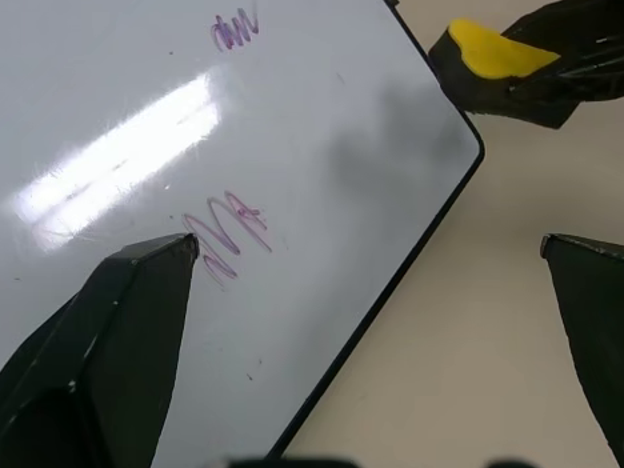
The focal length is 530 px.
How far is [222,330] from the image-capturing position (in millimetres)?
183

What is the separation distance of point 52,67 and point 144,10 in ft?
0.14

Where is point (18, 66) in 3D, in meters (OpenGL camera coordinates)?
(-0.091, 0.052, -0.163)

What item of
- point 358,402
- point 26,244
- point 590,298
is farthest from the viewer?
point 358,402

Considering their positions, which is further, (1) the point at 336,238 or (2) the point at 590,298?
(1) the point at 336,238

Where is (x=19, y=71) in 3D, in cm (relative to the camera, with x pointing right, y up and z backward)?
(-9.1, 5.1, -16.3)

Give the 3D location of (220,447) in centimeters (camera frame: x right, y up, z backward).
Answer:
(-3.0, -6.9, -17.6)

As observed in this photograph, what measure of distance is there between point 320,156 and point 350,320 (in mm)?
71

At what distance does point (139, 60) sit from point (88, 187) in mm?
53

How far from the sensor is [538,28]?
205 millimetres

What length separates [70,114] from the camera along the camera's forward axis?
0.554ft

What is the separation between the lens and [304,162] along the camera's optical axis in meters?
0.22

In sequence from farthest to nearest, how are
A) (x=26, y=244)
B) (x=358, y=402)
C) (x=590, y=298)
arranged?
1. (x=358, y=402)
2. (x=26, y=244)
3. (x=590, y=298)

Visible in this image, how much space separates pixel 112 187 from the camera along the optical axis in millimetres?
172

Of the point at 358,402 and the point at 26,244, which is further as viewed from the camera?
the point at 358,402

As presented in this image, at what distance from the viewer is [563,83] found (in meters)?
0.19

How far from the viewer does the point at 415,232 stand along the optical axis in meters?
0.26

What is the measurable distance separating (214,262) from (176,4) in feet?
0.34

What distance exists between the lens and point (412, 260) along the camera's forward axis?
0.25 metres

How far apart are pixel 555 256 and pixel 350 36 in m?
0.19

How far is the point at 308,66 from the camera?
0.778 ft

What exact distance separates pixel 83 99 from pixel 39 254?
2.10 inches
